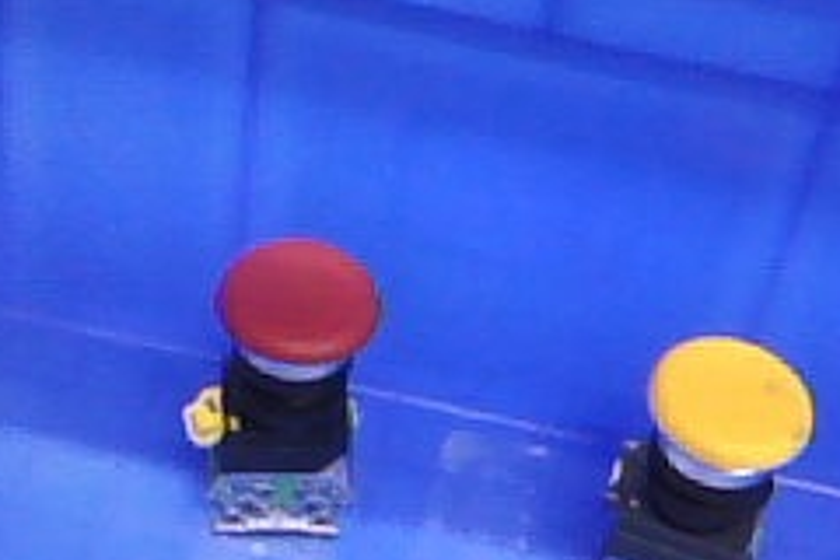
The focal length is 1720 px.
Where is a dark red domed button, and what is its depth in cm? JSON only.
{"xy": [295, 302], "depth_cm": 40.1}
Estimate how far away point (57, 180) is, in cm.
45.2
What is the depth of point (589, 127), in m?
0.416
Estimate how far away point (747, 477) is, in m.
0.392
